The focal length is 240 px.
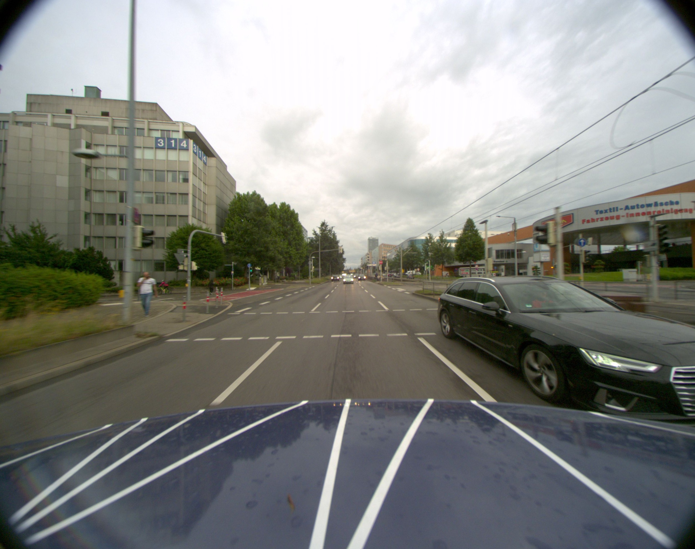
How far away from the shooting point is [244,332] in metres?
7.46

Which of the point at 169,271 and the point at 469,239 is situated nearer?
the point at 169,271

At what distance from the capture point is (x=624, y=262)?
76.6m

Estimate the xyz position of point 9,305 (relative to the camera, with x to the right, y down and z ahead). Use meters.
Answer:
(-12.53, 1.03, 9.00)

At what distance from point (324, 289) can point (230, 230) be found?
74.9 ft

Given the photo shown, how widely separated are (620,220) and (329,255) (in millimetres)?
60035

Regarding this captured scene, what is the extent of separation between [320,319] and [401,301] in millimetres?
6503

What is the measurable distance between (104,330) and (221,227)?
42.3m

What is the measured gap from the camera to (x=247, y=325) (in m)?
8.57

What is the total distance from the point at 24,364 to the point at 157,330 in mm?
3754

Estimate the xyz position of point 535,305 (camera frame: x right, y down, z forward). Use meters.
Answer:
(3.66, 0.56, 4.77)

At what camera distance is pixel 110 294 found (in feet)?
99.1

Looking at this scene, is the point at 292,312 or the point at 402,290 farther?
the point at 402,290

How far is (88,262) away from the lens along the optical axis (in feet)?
98.8

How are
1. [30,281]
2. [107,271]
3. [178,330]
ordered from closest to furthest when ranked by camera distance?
[178,330], [30,281], [107,271]

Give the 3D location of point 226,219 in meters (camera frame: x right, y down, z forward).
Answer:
(-20.77, -9.68, 41.38)

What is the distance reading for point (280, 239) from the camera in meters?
45.1

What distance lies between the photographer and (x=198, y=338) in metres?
7.00

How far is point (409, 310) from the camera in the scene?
10763mm

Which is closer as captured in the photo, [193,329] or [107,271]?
[193,329]

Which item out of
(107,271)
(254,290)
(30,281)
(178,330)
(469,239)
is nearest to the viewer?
(178,330)

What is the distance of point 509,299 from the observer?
575 cm

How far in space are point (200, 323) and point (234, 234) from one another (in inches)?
1364
